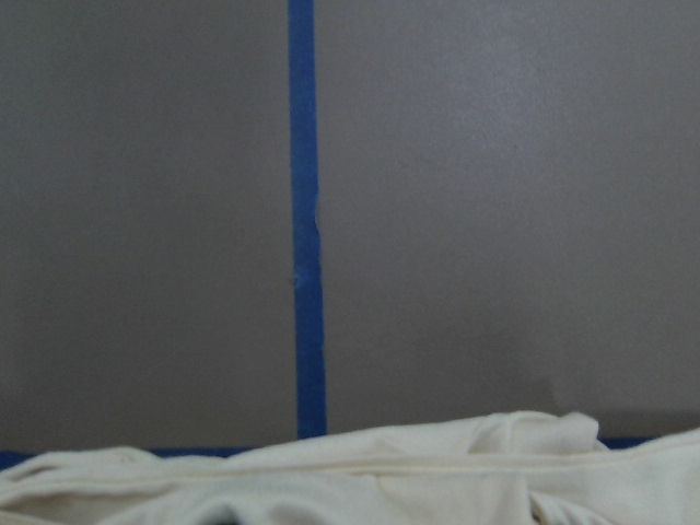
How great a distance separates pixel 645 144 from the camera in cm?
18.6

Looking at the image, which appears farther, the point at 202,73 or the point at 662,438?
the point at 202,73

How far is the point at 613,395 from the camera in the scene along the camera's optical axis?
0.17 metres

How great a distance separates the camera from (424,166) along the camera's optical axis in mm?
185

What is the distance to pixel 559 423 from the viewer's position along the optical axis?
157mm

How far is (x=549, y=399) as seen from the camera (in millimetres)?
171

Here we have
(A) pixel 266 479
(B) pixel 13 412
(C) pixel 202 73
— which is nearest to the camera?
(A) pixel 266 479

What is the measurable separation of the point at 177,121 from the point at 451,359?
0.433 feet

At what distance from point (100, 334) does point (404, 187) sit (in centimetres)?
11.9

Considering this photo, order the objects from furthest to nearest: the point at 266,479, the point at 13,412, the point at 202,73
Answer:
the point at 202,73 → the point at 13,412 → the point at 266,479

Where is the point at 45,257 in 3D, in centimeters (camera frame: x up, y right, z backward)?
(0.1, -10.9, -18.0)

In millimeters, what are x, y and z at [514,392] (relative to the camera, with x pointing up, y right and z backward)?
(-45, 55, -172)

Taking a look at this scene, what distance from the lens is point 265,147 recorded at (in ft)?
0.61

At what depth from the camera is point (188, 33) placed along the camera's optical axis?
19.5 centimetres

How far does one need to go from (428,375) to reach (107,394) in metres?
0.11

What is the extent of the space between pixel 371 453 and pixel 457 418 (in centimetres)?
3.4

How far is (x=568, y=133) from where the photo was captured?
0.613 ft

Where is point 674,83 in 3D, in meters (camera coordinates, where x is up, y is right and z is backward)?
(0.067, 0.122, -0.191)

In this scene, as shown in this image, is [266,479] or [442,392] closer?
[266,479]

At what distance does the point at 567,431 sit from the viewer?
0.510 ft

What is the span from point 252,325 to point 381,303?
4.5 cm

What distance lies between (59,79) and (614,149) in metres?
0.21
